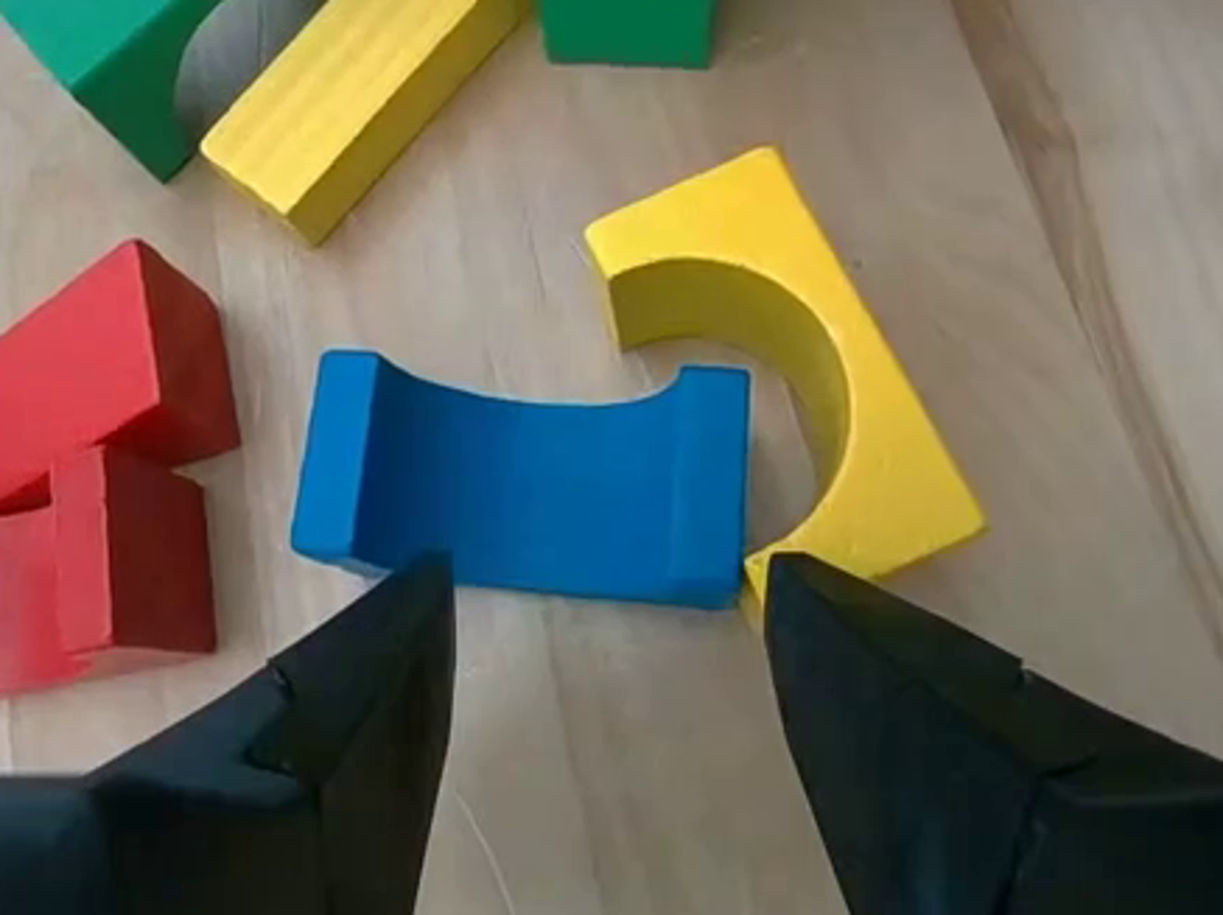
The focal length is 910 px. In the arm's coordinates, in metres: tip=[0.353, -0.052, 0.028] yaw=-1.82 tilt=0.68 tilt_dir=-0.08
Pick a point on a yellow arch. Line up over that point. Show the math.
Yellow arch: at (787, 359)
Where the gripper would land: (622, 640)
Offset right in the image ≈ 0.027 m
Offset up in the image ≈ 0.040 m
Image right, in the arm's axes = (cos(yaw), sin(yaw)) = (cos(-1.82), sin(-1.82)) = (-0.247, -0.969)
Image up, in the arm's axes = (-sin(yaw), cos(yaw)) = (0.969, -0.247)
Move = offset right × image right + offset up × image up = 0.027 × (-0.247, -0.969) + 0.040 × (0.969, -0.247) = (0.032, -0.036) m
Target = tip + move = (0.353, -0.052) + (0.032, -0.036) = (0.385, -0.088) m
Distance to move = √(0.032² + (-0.036)²) = 0.048 m
Lined up already (within 0.02 m)? 0.048 ≥ 0.02, so no
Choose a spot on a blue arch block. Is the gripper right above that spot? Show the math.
Blue arch block: at (516, 479)
Where the gripper would land: (622, 640)
Offset right in the image ≈ -0.014 m
Offset up in the image ≈ 0.023 m
Image right, in the arm's axes = (cos(yaw), sin(yaw)) = (cos(-1.82), sin(-1.82)) = (-0.247, -0.969)
Image up, in the arm's axes = (-sin(yaw), cos(yaw)) = (0.969, -0.247)
Move = offset right × image right + offset up × image up = -0.014 × (-0.247, -0.969) + 0.023 × (0.969, -0.247) = (0.026, 0.008) m
Target = tip + move = (0.353, -0.052) + (0.026, 0.008) = (0.379, -0.044) m
Distance to move = √(0.026² + 0.008²) = 0.027 m
Lined up (within 0.02 m)? 0.027 ≥ 0.02, so no
